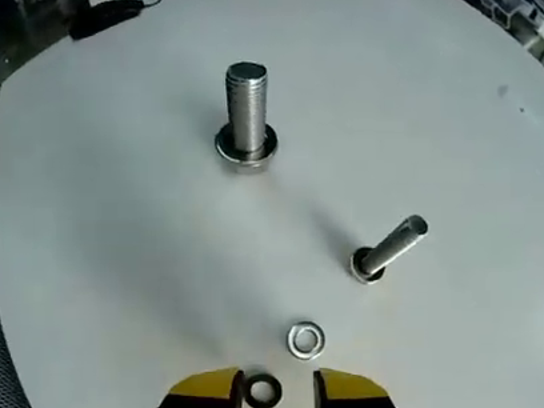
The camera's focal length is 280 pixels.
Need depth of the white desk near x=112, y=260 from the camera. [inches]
Approx. 5.4 inches
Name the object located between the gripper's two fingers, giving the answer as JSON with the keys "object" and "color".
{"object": "ring", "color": "black"}
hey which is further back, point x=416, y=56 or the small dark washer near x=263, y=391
Point x=416, y=56
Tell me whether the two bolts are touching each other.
No, they are apart
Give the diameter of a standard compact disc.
12 cm
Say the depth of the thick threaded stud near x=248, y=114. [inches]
Approx. 5.2 inches
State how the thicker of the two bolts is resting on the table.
Upright on its head
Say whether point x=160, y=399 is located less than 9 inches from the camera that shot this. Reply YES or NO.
YES
